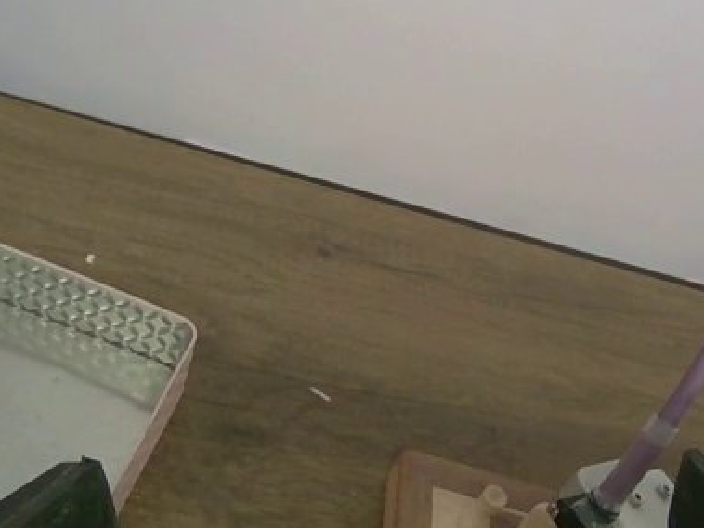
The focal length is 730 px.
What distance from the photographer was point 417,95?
2.091ft

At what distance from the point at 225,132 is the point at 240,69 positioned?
0.212ft

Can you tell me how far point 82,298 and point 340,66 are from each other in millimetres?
304

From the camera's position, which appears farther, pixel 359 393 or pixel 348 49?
pixel 348 49

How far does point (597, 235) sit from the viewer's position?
736 millimetres

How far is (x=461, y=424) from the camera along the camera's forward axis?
49.8cm

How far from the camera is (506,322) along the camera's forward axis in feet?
1.955

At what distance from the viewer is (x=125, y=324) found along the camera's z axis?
43.7cm

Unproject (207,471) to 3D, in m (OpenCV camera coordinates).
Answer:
(-0.081, 0.116, 0.415)

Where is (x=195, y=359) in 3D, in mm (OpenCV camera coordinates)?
(-99, 61, 470)

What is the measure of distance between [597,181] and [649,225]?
0.084 meters

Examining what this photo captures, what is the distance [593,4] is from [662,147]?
0.165 metres

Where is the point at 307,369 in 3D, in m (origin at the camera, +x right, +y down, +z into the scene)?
(-0.029, 0.070, 0.494)

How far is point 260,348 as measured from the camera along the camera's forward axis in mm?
494

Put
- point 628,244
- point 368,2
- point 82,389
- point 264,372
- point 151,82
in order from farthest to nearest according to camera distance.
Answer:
point 628,244
point 151,82
point 368,2
point 264,372
point 82,389

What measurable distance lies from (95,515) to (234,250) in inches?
18.60

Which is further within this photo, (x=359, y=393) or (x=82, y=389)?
(x=359, y=393)

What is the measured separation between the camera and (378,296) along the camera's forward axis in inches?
22.46

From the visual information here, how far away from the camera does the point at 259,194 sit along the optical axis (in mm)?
621

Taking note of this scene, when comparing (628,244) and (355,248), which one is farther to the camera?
(628,244)

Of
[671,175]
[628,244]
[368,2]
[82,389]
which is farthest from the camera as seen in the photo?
[628,244]

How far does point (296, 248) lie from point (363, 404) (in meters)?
0.152

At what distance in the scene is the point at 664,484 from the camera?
0.278 meters
